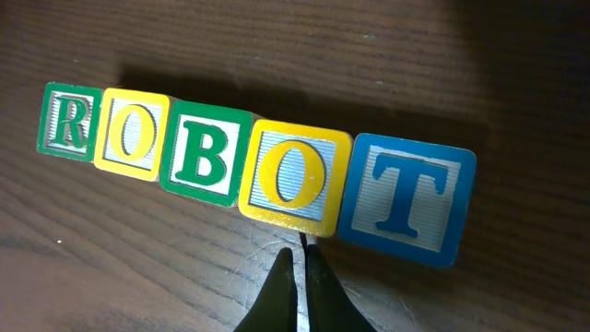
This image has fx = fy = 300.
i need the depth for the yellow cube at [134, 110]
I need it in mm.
103 millimetres.
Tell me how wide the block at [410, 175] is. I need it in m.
0.030 metres.
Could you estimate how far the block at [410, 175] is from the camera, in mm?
78 millimetres.
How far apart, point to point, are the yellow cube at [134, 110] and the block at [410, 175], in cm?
9.2 centimetres.
